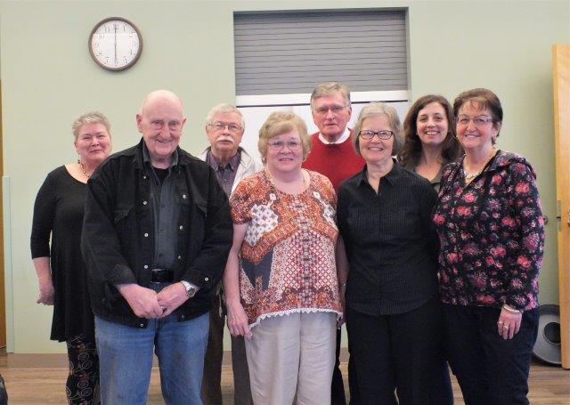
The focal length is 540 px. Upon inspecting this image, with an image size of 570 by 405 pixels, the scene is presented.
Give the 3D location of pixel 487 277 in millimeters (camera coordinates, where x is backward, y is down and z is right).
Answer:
(-1870, 261, 708)

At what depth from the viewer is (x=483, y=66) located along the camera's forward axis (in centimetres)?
400

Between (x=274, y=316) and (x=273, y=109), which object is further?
(x=273, y=109)

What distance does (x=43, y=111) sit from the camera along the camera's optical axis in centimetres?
396

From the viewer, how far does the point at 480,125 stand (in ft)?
6.40

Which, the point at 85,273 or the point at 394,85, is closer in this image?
the point at 85,273

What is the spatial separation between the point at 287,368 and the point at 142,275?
626mm

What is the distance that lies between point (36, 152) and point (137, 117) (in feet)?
7.99

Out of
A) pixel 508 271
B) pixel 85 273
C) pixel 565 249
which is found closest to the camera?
pixel 508 271

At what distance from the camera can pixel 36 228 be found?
2.48 metres

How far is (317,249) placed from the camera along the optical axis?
1.98 m

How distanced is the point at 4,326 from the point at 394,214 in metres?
4.21

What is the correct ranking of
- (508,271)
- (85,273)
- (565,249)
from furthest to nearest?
(565,249), (85,273), (508,271)

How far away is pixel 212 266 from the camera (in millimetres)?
1840

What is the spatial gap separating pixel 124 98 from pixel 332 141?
1.99 m

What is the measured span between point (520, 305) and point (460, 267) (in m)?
0.23

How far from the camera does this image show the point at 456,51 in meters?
4.00

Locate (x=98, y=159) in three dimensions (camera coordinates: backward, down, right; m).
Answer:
(-2.49, -0.20, -0.87)

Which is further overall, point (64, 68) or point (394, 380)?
point (64, 68)

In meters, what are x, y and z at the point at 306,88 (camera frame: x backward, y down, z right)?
(-4.16, -0.89, 0.17)

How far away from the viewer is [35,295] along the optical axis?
157 inches

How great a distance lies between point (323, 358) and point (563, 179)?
2.59 m

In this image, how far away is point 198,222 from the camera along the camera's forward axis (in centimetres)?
185
